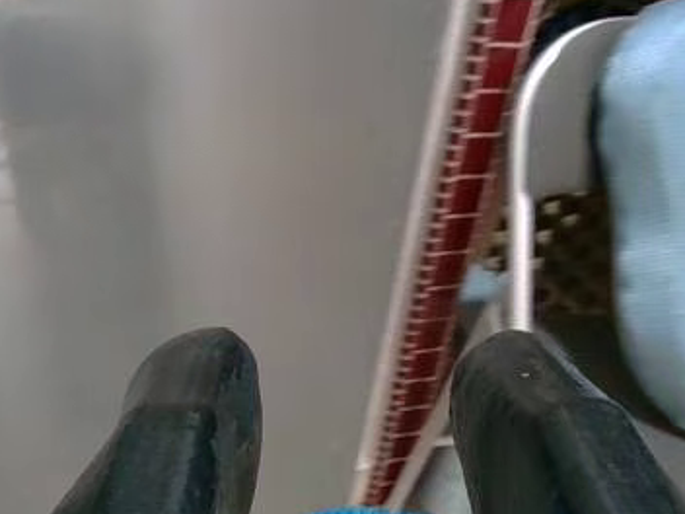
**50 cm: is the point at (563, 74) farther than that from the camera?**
Yes.

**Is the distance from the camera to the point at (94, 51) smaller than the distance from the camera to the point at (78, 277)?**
Yes.

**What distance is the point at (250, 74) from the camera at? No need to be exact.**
31 cm.

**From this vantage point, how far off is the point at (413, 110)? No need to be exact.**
36 cm.

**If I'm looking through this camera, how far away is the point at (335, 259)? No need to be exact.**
38 cm.

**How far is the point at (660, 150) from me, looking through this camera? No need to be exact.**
81 cm.

